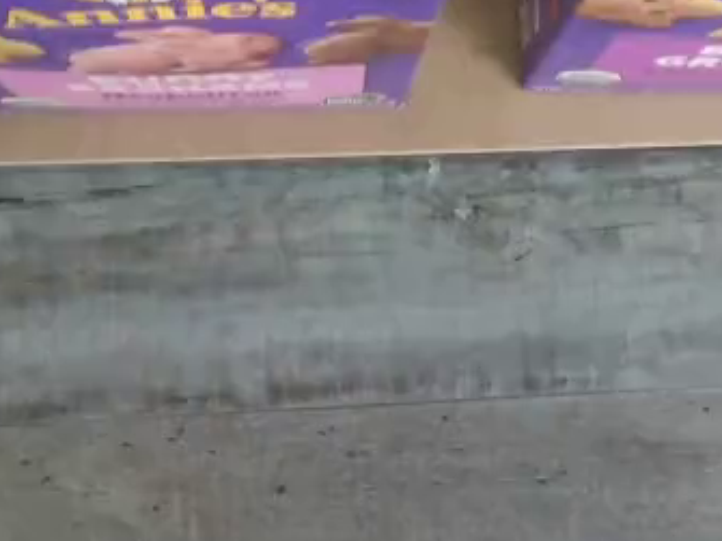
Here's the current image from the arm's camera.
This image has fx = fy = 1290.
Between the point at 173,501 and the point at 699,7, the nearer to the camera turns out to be the point at 699,7.
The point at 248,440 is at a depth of 504 mm.
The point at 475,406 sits 505 mm from the camera.
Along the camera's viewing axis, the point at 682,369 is 507 mm out.
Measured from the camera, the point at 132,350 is 508 mm away.
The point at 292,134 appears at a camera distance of 444 mm.
